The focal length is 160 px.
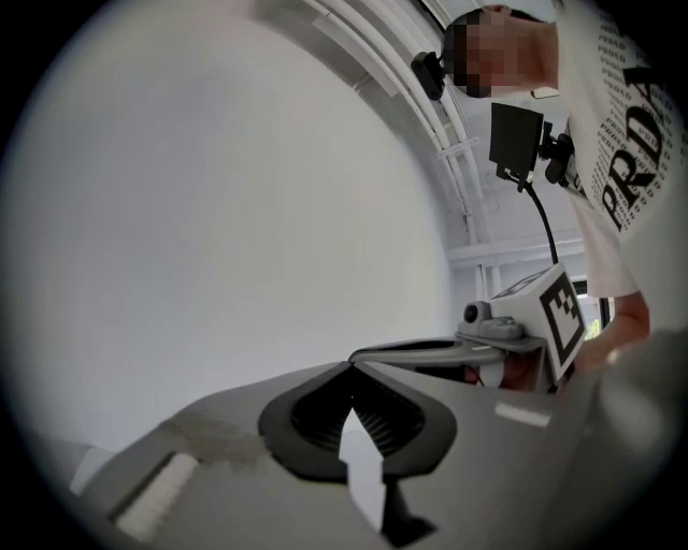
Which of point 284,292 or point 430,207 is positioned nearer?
point 284,292

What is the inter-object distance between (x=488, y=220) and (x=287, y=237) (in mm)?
1931

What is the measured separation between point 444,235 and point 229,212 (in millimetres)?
1797

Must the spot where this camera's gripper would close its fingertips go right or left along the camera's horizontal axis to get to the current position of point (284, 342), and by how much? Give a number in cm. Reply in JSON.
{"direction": "left", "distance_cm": 15.8}

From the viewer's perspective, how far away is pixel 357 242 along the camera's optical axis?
1.859 ft

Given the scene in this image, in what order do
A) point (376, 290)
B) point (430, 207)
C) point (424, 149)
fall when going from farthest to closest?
point (424, 149) → point (430, 207) → point (376, 290)

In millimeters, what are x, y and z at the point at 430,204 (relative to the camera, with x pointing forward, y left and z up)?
(1303, -763, 645)

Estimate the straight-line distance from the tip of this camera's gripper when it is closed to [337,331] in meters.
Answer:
0.381

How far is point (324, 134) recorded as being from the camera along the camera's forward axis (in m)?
0.500

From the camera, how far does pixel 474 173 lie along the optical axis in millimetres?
1156

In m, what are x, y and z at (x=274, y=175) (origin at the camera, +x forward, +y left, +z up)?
(0.370, 0.190, 0.266)

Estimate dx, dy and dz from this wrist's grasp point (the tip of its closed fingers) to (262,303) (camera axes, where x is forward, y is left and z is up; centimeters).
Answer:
(22.9, 19.5, -0.9)

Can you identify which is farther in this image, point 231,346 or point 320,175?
point 320,175

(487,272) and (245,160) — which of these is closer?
(245,160)

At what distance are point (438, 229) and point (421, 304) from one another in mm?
855

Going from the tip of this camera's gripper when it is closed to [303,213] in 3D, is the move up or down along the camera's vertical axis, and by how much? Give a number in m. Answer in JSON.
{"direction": "up", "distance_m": 0.228}

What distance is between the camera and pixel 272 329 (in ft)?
1.139

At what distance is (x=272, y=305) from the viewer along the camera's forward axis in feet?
1.157

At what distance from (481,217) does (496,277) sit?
0.654 m

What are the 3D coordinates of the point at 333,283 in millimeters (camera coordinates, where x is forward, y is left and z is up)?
(478, 37, -22)

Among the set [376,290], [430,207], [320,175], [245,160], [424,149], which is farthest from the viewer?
[424,149]

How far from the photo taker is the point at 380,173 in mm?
738

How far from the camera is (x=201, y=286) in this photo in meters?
0.254

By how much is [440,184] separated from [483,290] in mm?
1386

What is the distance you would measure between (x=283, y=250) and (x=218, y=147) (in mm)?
311

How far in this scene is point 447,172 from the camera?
1.235 meters

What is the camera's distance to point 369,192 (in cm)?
64.9
